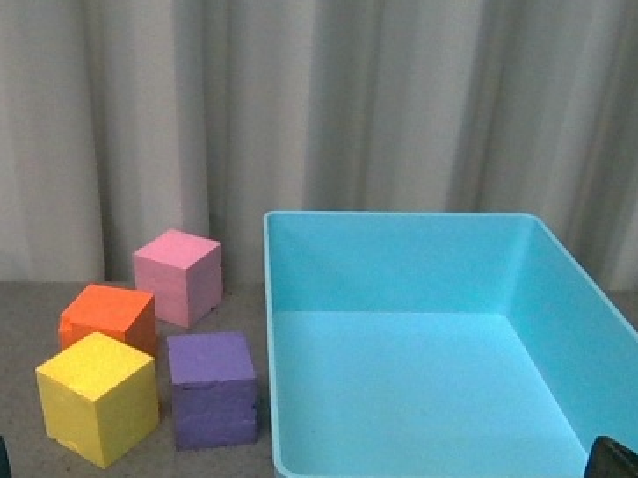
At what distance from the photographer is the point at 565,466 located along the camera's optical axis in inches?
19.68

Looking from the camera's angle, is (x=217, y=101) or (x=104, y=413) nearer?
(x=104, y=413)

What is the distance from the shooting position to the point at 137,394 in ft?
1.54

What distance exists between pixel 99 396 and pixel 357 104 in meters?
0.40

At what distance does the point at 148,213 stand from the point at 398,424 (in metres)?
0.33

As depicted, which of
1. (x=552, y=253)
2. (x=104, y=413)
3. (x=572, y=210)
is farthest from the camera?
(x=572, y=210)

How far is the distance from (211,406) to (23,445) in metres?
0.14

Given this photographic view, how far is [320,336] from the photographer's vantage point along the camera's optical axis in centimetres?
62.8

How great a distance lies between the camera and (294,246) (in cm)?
64.1

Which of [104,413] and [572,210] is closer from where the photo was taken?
[104,413]

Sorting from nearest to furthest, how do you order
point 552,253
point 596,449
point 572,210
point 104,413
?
1. point 596,449
2. point 104,413
3. point 552,253
4. point 572,210

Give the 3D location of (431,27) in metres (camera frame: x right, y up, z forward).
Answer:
(0.099, 0.190, 0.667)

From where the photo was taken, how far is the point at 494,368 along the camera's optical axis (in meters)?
0.60

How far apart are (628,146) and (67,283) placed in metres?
0.57

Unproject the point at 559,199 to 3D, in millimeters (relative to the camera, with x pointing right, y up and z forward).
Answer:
(234, 37, 729)

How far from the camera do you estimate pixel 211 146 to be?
691mm

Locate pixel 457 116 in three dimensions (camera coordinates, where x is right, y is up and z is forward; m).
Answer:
(0.126, 0.112, 0.682)

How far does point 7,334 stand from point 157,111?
9.67 inches

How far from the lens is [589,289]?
531 millimetres

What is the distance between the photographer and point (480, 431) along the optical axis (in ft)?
1.73

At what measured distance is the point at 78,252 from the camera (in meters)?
0.69

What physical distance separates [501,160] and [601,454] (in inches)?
26.35

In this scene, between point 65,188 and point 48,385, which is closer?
point 48,385
